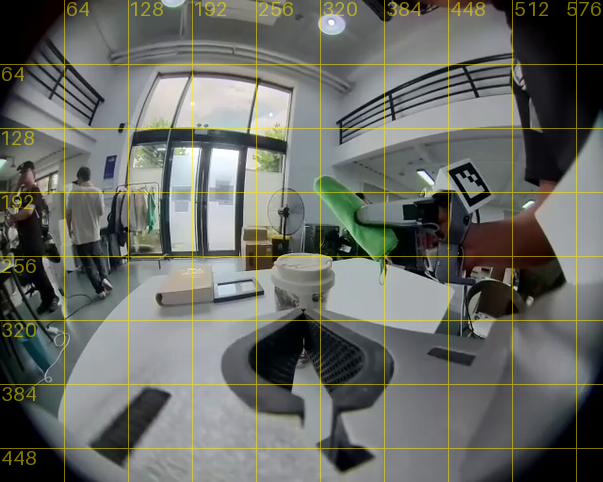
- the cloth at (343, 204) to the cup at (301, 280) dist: 4.7 inches
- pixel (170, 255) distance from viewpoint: 92.5 inches
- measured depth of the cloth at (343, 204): 7.8 inches
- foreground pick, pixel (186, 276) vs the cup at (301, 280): The cup at (301, 280)
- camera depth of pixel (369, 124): 96.9 inches
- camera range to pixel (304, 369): 7.7 inches
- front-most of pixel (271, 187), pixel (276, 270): Pixel (276, 270)
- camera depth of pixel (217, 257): 112.2 inches
